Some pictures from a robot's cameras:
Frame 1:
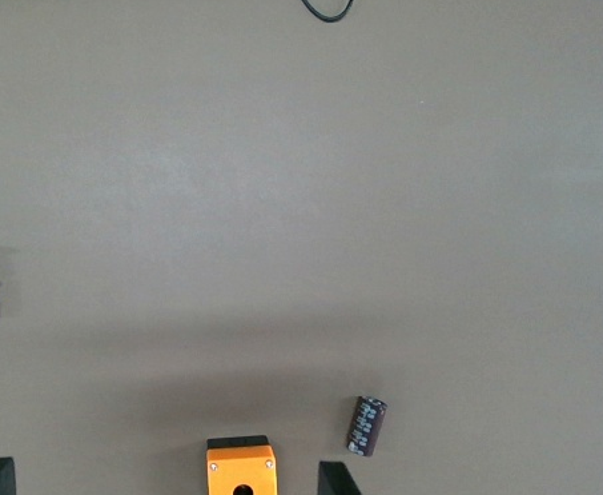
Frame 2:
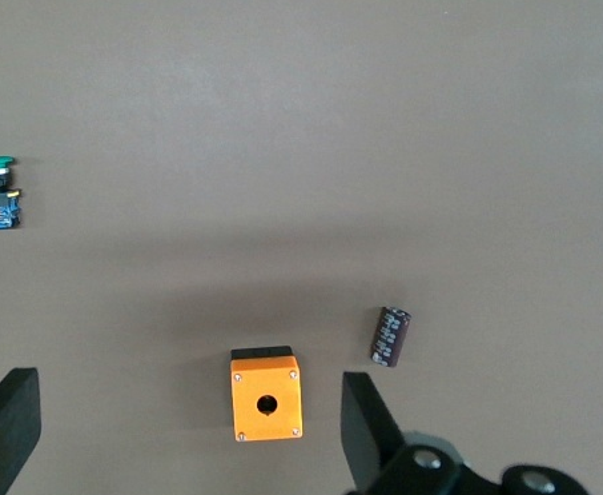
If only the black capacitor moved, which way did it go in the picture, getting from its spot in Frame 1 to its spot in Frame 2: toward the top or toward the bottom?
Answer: toward the top
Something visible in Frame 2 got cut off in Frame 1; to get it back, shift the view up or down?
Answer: down
